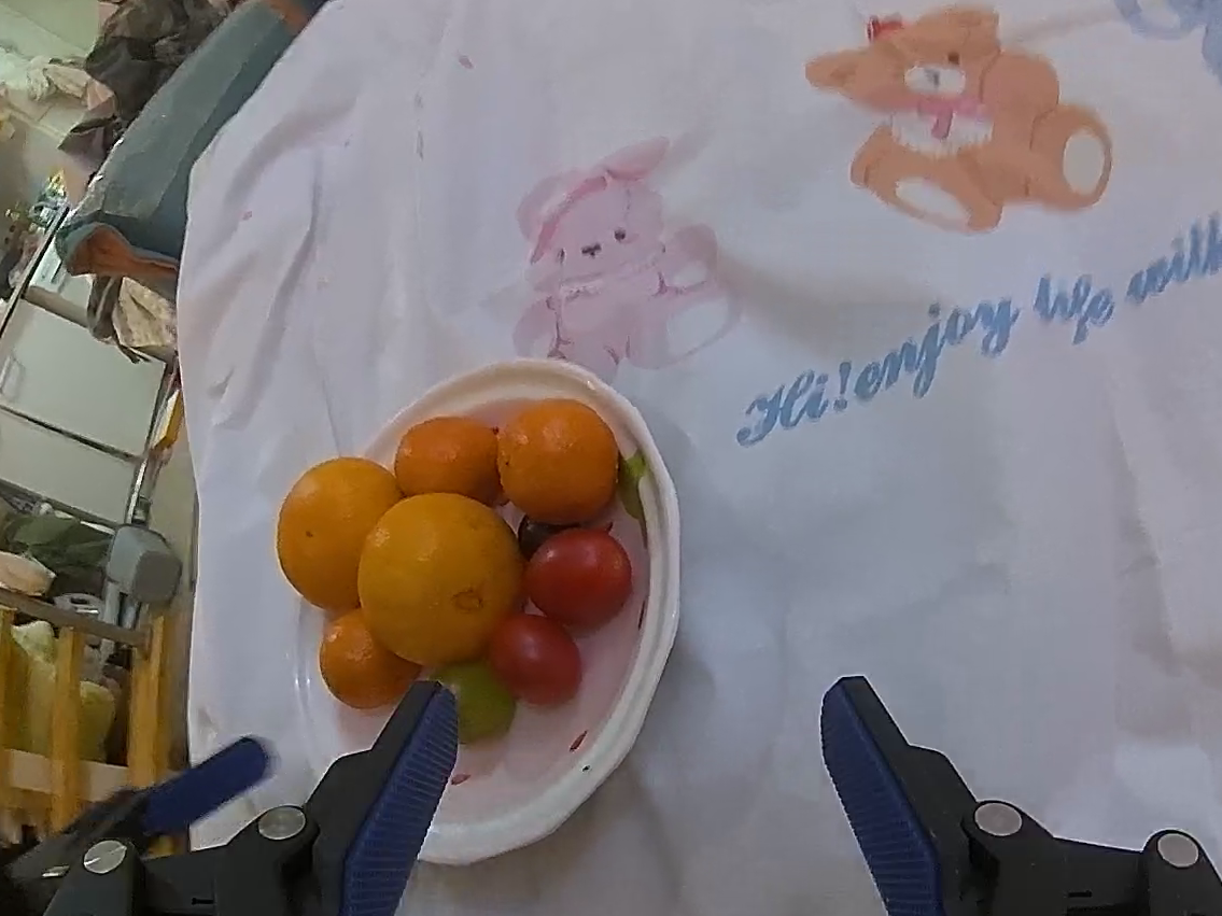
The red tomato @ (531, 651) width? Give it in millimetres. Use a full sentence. To fit around the red tomato @ (531, 651), the fingers should spread 35 millimetres.
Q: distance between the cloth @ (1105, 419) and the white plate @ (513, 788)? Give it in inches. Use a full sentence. The distance of the cloth @ (1105, 419) from the white plate @ (513, 788) is about 8.8 inches.
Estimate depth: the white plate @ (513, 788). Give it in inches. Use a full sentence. Seen from the camera, the white plate @ (513, 788) lies at a depth of 8.5 inches.
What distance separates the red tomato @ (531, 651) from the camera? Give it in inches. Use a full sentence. The red tomato @ (531, 651) has a depth from the camera of 8.4 inches.
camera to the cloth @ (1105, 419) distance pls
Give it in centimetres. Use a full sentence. In camera coordinates, the cloth @ (1105, 419) has a depth of 15.2 centimetres.
